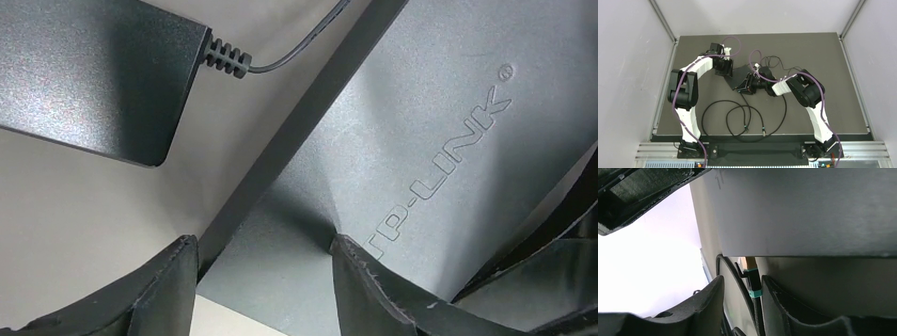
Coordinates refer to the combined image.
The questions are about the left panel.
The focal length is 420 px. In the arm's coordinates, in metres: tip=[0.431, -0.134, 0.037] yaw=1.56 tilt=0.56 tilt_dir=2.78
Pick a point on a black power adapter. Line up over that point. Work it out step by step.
Black power adapter: at (54, 53)
Spot straight below the gripper: (264, 246)
Gap right in the image: about -0.056 m
Gap up in the image: about 0.066 m
Image right, in the arm's axes = (cos(yaw), sin(yaw)) = (cos(1.56), sin(1.56)) = (0.011, 1.000)
Image up, in the arm's axes = (-sin(yaw), cos(yaw)) = (-1.000, 0.011)
Move = gap right * image right + gap up * image up = -0.056 * (0.011, 1.000) + 0.066 * (-1.000, 0.011) = (-0.067, -0.055) m
Target = tip + move = (0.431, -0.134) + (-0.067, -0.055) = (0.364, -0.189) m
Distance to move = sqrt((-0.067)^2 + (-0.055)^2) = 0.087 m
Lined up before moving (within 0.02 m)? 0.087 >= 0.02, so no
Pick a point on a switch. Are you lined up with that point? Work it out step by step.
Switch: at (427, 149)
Spot straight below the gripper: (264, 246)
Gap right in the image: about 0.058 m
Gap up in the image: about 0.033 m
Image right, in the arm's axes = (cos(yaw), sin(yaw)) = (cos(1.56), sin(1.56)) = (0.011, 1.000)
Image up, in the arm's axes = (-sin(yaw), cos(yaw)) = (-1.000, 0.011)
Move = gap right * image right + gap up * image up = 0.058 * (0.011, 1.000) + 0.033 * (-1.000, 0.011) = (-0.032, 0.058) m
Target = tip + move = (0.431, -0.134) + (-0.032, 0.058) = (0.399, -0.076) m
Distance to move = sqrt((-0.032)^2 + 0.058^2) = 0.066 m
Lined up (within 0.02 m)? 0.066 >= 0.02, so no
